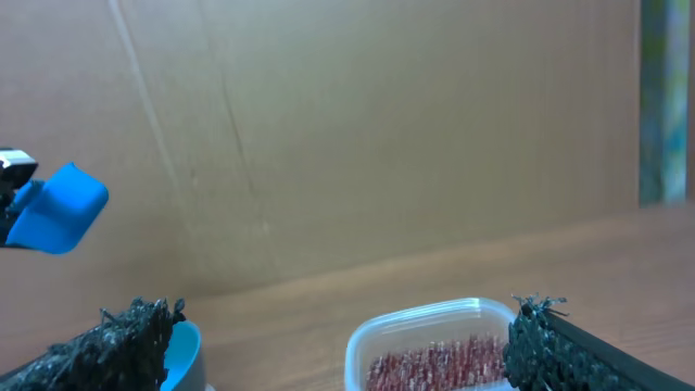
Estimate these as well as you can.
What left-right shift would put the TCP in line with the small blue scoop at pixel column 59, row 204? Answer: left by 27.3 cm
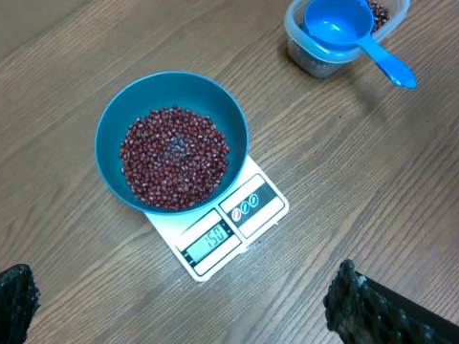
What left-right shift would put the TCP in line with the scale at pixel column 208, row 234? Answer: right by 2.7 cm
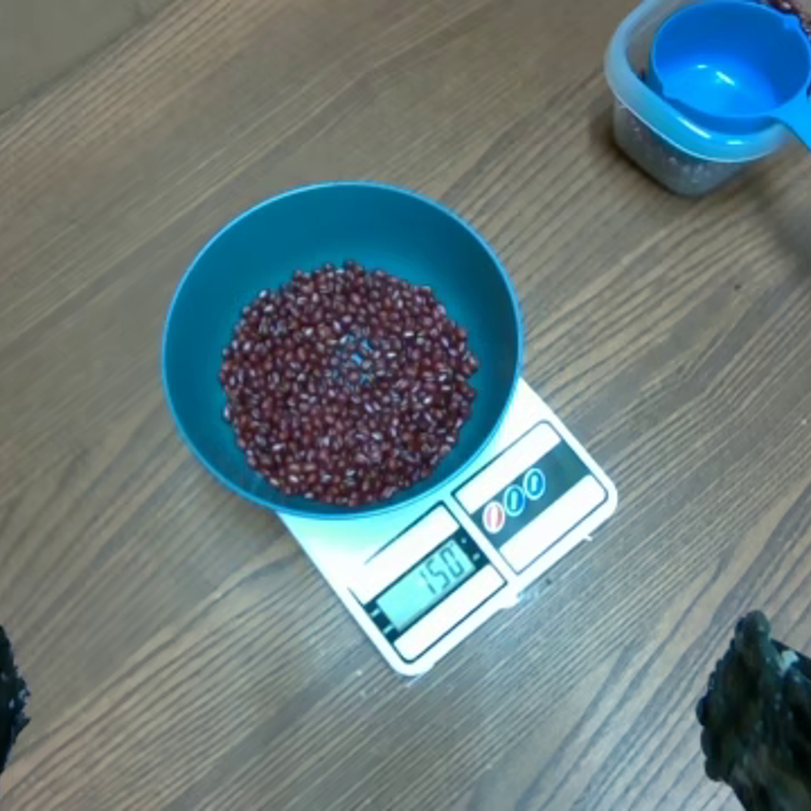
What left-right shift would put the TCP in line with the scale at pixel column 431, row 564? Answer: right by 2.9 cm
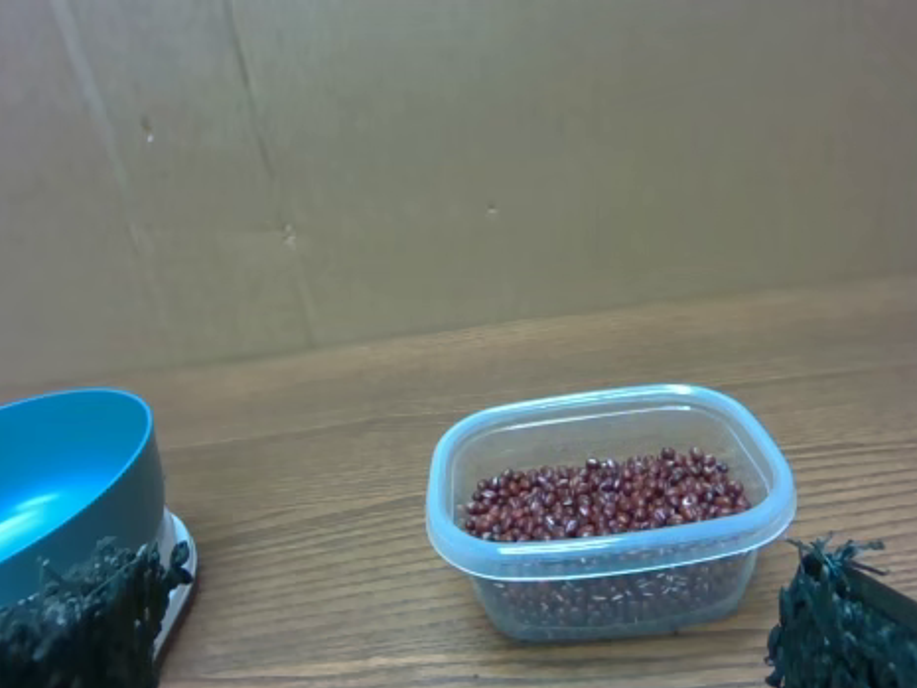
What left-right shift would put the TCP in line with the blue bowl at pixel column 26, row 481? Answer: left by 26.7 cm
